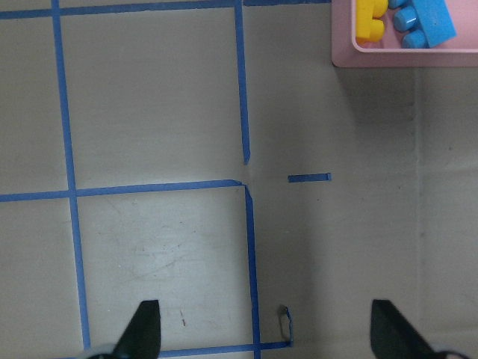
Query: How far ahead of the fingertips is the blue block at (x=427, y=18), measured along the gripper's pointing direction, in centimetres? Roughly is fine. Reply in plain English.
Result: The remaining forward travel before the fingers are even with the blue block at (x=427, y=18) is 30cm.
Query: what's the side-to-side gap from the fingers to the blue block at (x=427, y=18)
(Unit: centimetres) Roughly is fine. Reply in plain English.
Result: To line the gripper up with the blue block at (x=427, y=18), it needs to move 22cm to the right.
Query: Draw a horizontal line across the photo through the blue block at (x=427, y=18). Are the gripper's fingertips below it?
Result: Yes.
